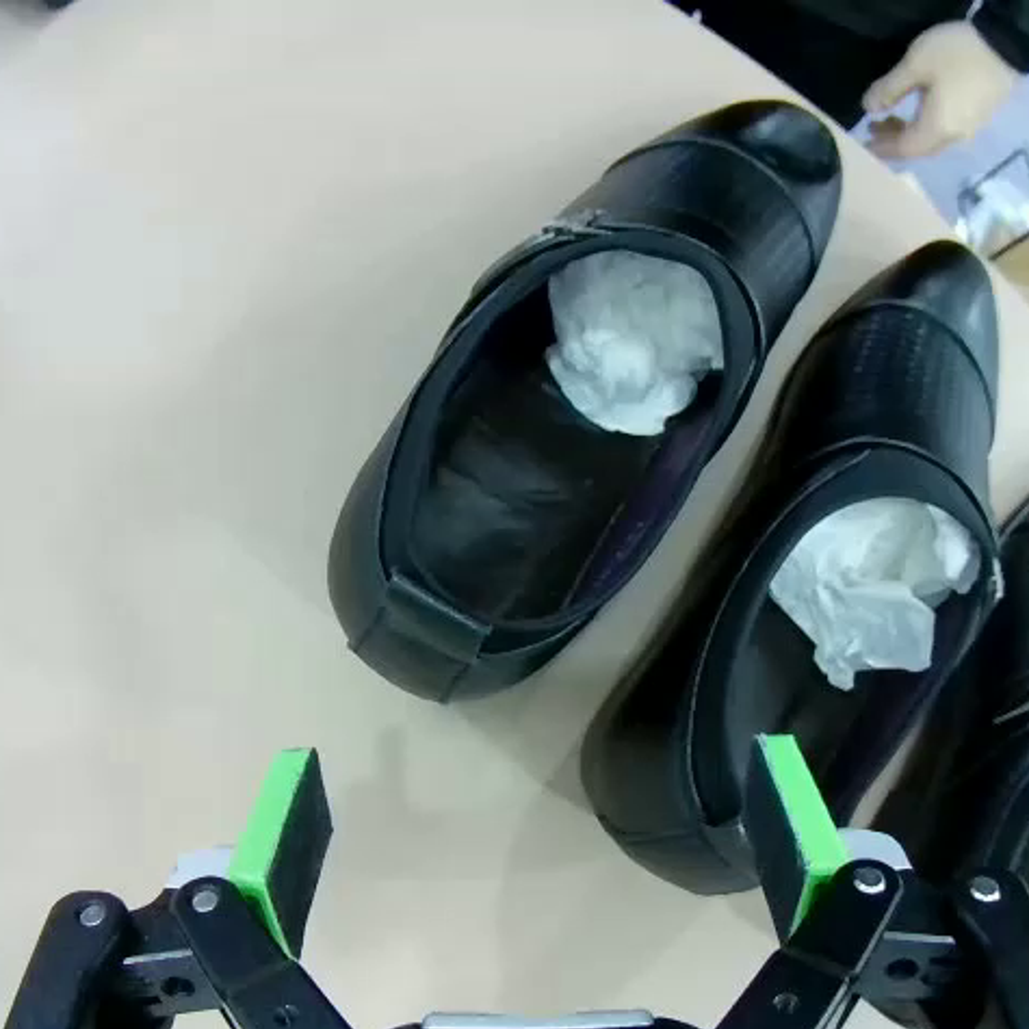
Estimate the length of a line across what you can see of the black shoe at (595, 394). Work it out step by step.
Actual size ~ 7.2 cm
Edge pixels: (461, 310), (705, 463)
Size in the image = sqrt((705 - 461)**2 + (463 - 310)**2) = 288 px
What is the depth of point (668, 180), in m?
0.23
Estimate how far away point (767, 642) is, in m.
0.24
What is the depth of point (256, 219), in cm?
26.6
